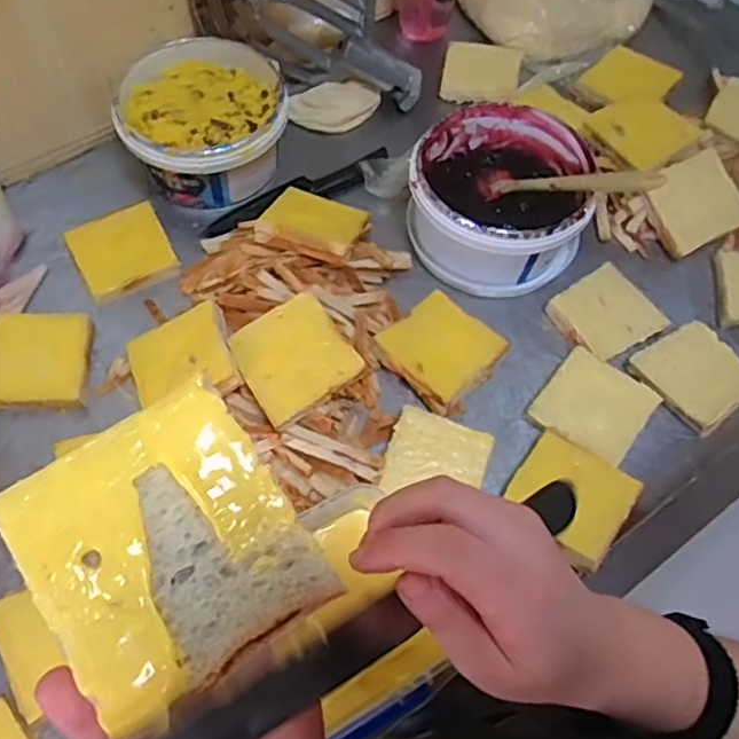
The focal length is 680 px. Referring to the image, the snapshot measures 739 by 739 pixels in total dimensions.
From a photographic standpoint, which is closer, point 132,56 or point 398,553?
point 398,553

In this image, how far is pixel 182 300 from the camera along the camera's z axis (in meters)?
0.792

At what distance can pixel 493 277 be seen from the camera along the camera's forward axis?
0.838 metres

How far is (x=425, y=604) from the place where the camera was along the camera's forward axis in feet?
0.891

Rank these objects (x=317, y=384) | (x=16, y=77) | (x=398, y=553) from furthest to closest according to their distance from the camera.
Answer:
(x=16, y=77), (x=317, y=384), (x=398, y=553)

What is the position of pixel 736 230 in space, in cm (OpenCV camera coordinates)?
(46.1, -17.4, 89.3)

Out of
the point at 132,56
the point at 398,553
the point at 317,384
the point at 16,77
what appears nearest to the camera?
the point at 398,553

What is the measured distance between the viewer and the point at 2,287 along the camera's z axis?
2.547ft

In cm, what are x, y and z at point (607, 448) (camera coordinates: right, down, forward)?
(24.7, 8.3, 72.3)

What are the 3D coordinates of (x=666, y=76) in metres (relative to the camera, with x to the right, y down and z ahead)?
(0.418, -0.414, 1.002)

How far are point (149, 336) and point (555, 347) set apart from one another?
45.7 cm

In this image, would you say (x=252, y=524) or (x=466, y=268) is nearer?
(x=252, y=524)

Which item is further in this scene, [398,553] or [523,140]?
[523,140]

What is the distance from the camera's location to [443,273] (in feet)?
2.754

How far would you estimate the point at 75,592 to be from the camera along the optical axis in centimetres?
25.5

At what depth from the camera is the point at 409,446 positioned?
27.79 inches

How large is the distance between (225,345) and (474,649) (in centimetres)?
49.2

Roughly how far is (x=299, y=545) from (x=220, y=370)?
0.422 m

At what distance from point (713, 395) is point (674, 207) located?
0.905 feet

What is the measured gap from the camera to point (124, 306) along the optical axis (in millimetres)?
789

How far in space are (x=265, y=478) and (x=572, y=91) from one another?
90.8 centimetres

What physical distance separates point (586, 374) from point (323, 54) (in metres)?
0.549

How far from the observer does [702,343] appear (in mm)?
792
